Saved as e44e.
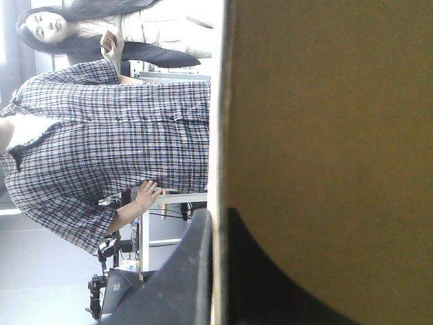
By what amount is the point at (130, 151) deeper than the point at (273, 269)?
The point at (130, 151) is farther by 0.794 m.
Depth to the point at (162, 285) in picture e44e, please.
About 0.072 m.
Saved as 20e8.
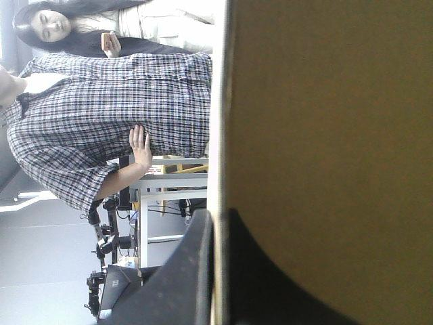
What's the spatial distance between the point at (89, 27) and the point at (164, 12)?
Close to 0.393 m.
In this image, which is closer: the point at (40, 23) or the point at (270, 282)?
The point at (270, 282) is closest.
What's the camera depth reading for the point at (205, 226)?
Maybe 0.100 m.
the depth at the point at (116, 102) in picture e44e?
0.873 m or so.
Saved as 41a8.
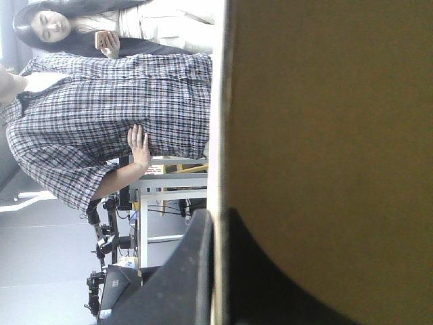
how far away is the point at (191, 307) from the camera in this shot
The depth is 0.063 m.
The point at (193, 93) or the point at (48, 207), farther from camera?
The farther one is the point at (48, 207).
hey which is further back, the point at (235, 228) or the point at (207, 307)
The point at (235, 228), I'd say.
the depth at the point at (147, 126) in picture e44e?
Close to 0.888 m.
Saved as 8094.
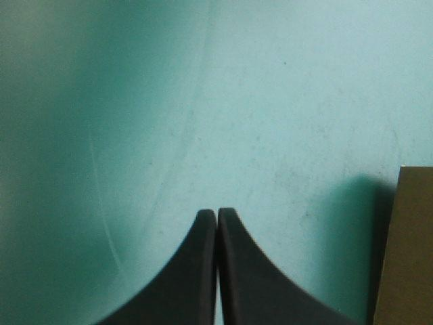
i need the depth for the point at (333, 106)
0.348 m or so.
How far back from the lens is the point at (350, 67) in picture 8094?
Roughly 0.372 m.
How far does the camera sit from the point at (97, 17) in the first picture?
I'd say 1.730 m.
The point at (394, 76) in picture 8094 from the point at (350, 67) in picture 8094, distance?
Estimated: 0.067 m.
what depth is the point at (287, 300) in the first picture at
Approximately 0.065 m.
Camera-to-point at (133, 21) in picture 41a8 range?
Somewhere near 1.759 m.
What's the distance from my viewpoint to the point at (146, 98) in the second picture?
The depth is 0.995 m.
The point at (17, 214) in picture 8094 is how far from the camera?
It's 0.219 m away.
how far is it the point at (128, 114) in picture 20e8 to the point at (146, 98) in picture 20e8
Close to 0.072 m.
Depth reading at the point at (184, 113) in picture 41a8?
Depth: 0.985 m.
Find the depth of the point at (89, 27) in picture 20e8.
The point at (89, 27) in picture 20e8 sits about 1.717 m away.
